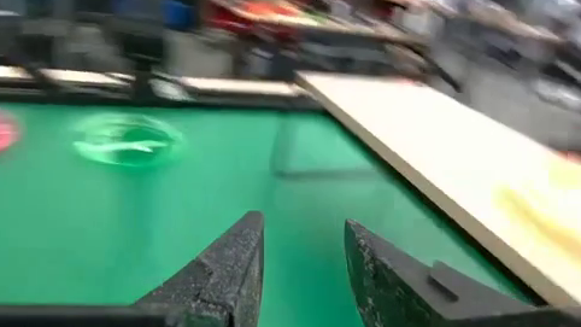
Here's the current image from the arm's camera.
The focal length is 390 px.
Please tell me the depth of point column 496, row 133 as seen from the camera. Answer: 415 mm
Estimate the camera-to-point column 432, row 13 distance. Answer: 3399 mm
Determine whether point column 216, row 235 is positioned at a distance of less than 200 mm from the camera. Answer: no
